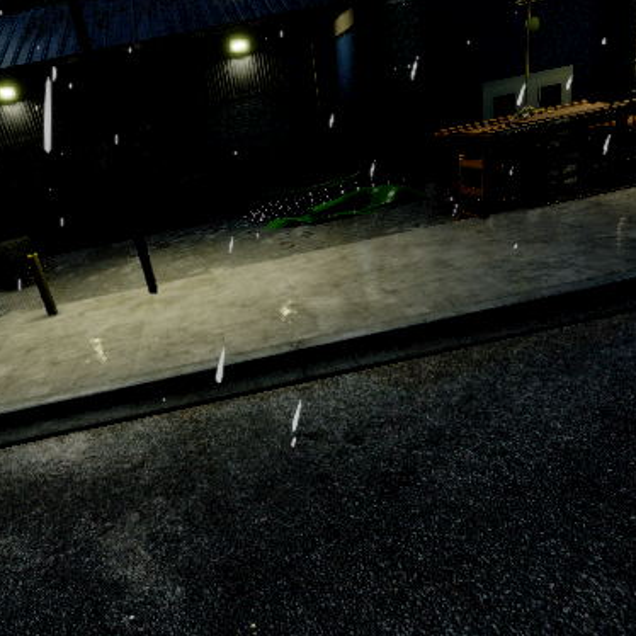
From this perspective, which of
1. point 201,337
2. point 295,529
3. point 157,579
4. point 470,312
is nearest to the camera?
point 157,579

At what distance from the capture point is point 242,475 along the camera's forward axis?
4.91 meters

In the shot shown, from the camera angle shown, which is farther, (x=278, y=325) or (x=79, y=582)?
(x=278, y=325)

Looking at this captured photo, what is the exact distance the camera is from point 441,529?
3.94 m

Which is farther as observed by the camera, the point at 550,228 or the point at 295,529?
the point at 550,228

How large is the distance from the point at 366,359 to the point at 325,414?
49.4 inches

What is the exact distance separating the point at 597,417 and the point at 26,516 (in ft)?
17.6

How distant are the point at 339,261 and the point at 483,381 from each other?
539 cm

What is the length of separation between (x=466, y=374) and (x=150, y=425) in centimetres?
366

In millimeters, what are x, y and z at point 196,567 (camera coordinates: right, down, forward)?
(-920, 1897, 3819)

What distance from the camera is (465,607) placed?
10.7 feet

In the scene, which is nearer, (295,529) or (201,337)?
(295,529)

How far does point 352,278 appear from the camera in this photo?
31.8 ft

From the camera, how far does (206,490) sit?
474 cm

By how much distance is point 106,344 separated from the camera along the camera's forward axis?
8.31 metres

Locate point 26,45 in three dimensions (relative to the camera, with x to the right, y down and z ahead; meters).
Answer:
(-9.68, -8.82, 18.69)

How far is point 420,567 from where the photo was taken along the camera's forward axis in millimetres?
3614

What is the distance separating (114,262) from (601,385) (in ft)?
43.7

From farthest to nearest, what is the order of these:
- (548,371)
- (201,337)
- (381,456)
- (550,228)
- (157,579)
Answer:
(550,228)
(201,337)
(548,371)
(381,456)
(157,579)

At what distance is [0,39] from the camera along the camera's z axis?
63.7ft

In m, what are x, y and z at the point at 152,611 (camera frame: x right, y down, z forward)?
(-1.16, 2.06, 3.45)

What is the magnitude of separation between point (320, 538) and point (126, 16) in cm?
2100

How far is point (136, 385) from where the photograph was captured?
6590mm
